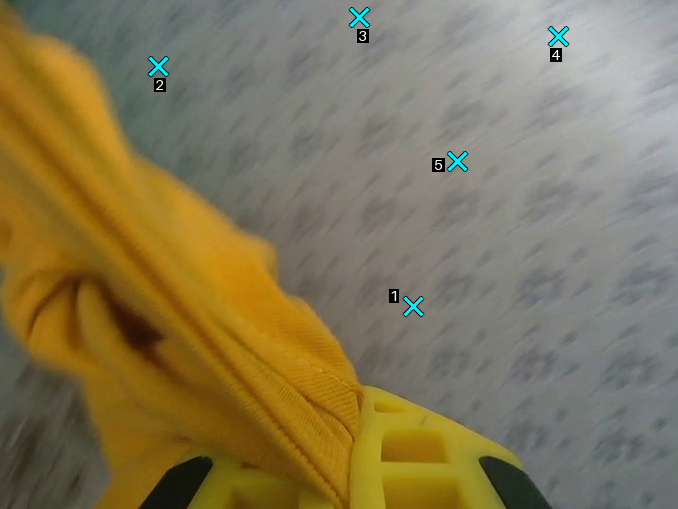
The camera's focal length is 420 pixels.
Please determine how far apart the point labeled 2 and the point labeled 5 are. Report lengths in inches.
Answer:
approximately 15.7 in
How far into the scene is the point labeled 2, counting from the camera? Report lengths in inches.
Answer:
approximately 20.9 in
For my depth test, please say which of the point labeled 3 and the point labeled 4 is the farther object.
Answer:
the point labeled 3
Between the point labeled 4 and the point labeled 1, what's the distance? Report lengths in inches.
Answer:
approximately 11.8 in
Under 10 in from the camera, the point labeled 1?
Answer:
no
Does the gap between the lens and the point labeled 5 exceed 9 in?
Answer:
yes
